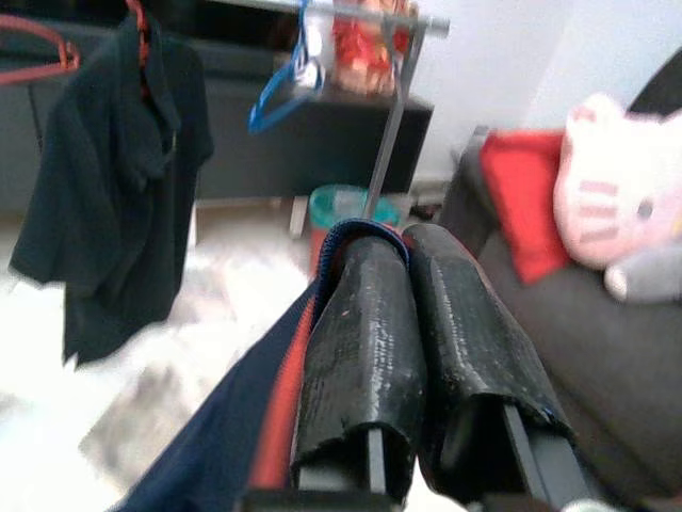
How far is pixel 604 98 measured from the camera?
2.817ft

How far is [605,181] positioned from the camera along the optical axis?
2.720 ft

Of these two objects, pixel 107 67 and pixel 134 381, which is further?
pixel 134 381

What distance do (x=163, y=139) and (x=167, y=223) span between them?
179mm

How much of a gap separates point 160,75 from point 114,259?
11.69 inches

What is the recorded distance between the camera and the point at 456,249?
0.256 ft

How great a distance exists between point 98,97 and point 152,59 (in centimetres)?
10.9

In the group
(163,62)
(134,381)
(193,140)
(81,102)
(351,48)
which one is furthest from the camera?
(351,48)

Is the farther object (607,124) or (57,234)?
(607,124)

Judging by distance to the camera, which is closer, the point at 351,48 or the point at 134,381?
the point at 134,381

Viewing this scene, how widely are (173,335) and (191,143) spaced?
1.714ft

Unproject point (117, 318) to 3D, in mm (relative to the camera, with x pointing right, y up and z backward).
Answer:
(-433, -135, -835)

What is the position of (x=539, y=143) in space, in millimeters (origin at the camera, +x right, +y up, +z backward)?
(433, 229, -944)

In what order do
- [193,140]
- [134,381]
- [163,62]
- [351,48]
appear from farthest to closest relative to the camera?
[351,48] > [134,381] > [193,140] > [163,62]

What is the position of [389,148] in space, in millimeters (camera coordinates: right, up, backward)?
(100, 207, -899)

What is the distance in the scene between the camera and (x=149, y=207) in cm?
73.3

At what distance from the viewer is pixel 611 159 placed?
32.74 inches

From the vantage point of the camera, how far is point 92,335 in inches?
31.84

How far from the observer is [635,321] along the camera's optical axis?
0.820 meters

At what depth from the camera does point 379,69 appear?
137.5 cm

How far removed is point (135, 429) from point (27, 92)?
29.20 inches

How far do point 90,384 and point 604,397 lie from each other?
41.66 inches

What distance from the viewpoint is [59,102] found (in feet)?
1.738
